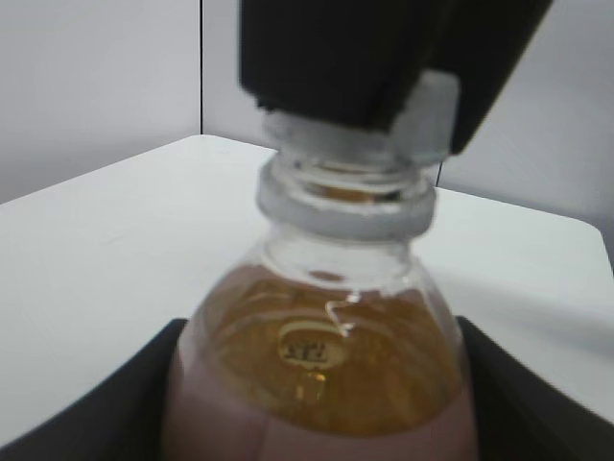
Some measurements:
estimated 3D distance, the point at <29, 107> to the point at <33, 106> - 4 mm
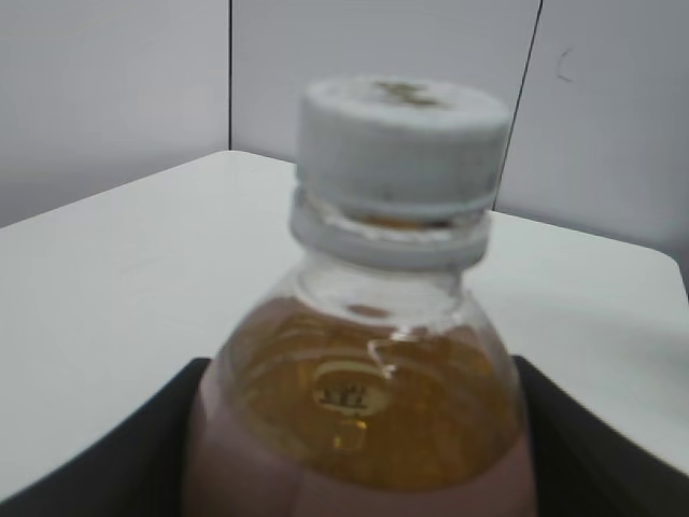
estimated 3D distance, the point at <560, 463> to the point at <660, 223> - 553 mm
